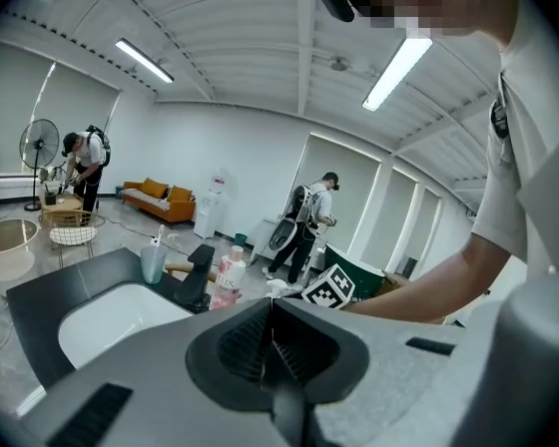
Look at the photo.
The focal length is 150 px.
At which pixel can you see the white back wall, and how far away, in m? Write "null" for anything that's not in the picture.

(248, 143), 2.67 m

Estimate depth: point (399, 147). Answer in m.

I'd estimate 2.19 m.

